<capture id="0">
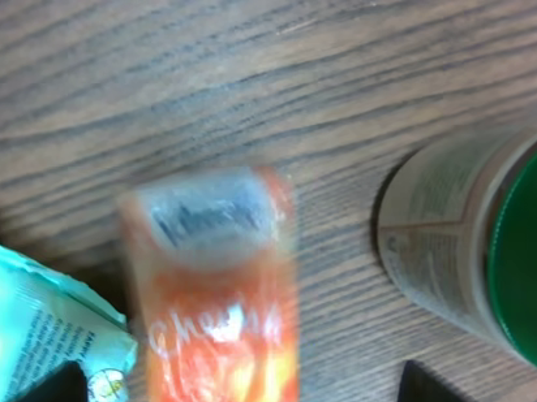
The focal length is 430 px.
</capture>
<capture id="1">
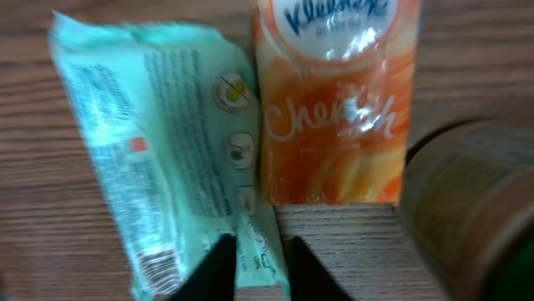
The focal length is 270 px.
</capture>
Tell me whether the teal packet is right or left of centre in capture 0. left
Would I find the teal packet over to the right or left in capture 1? left
